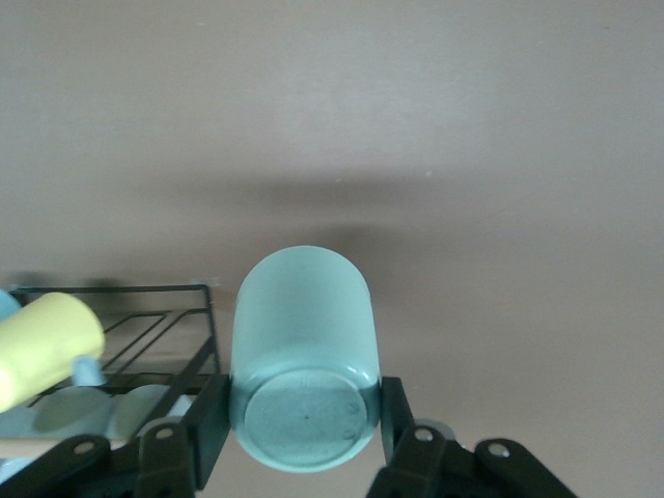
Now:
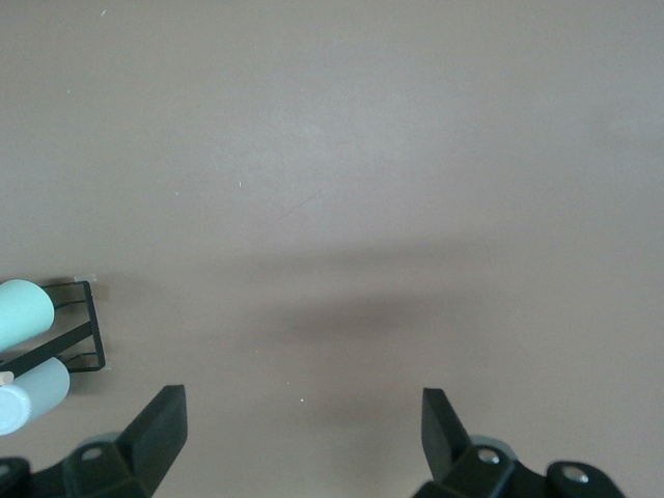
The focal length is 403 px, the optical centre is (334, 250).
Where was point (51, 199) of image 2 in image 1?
[167, 176]
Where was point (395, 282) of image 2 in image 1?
[614, 317]
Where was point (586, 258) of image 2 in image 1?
out of view
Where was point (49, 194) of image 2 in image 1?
[165, 169]
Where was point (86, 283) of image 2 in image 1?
[206, 288]
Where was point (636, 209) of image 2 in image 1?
out of view
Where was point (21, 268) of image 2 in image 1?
[124, 262]
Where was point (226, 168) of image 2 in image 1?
[413, 149]
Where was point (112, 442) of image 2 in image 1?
on the gripper
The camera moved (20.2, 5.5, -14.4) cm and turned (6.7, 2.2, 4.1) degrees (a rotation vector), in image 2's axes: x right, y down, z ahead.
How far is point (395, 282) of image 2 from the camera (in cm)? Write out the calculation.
Same point in image 1: (614, 317)
Lens distortion: small
Corrected for the turn = (614, 317) rotated by (-6.7, -2.2, -4.1) degrees = (604, 344)
Shift in x = 604 - 395 = 209 px
Pixels from centre = 604 - 334 = 270 px
Depth = (focal length * move right - pixels from centre * move ahead) / shift = (403 * 20.2 - 270 * (-14.4)) / 209 = (8140.6 - (-3888)) / 209 = 12028.6 / 209 = 57.6 cm
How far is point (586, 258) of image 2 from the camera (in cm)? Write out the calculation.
Same point in image 1: out of view, so can't triangulate
Depth: about 56.6 cm
